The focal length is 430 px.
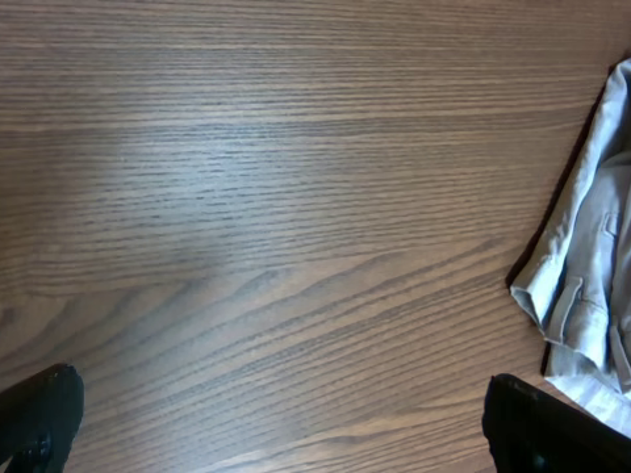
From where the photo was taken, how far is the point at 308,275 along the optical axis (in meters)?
0.280

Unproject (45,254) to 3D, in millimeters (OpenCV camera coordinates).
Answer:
(-144, 9, 216)

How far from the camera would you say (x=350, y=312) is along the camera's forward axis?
29.5 centimetres

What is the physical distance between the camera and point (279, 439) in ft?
0.929

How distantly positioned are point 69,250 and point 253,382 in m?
0.136

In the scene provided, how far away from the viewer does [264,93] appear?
0.841 feet

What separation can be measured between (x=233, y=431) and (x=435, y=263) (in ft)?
0.600

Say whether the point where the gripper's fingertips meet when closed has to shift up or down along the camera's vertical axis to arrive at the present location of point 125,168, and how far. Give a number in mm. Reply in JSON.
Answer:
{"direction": "up", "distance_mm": 71}

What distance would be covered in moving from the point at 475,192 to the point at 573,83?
0.434ft

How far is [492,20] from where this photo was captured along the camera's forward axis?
320mm

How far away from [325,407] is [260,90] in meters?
0.214

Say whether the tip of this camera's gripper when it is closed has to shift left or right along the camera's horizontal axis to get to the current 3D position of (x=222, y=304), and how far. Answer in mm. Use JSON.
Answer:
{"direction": "left", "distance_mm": 50}

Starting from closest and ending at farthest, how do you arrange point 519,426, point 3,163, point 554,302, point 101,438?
point 519,426, point 3,163, point 101,438, point 554,302

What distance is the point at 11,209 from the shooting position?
20.8cm

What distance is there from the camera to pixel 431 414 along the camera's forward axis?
334mm

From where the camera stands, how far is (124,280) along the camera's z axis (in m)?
0.234

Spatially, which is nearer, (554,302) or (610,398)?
(554,302)

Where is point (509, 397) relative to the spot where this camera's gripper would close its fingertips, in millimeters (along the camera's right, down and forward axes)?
(47, -1, -6)

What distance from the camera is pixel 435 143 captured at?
0.310 metres

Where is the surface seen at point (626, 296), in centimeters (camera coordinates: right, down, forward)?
(24.2, 4.7, 34.8)

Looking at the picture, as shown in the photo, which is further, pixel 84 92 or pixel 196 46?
pixel 196 46

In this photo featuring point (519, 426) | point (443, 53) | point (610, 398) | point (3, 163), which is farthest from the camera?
point (610, 398)

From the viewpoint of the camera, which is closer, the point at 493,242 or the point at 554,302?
the point at 493,242

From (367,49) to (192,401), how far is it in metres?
0.250

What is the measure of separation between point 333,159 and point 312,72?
0.182 ft

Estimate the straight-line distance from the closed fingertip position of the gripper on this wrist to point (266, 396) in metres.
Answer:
0.196

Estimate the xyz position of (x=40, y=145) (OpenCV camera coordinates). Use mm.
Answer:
(-143, -47, 211)
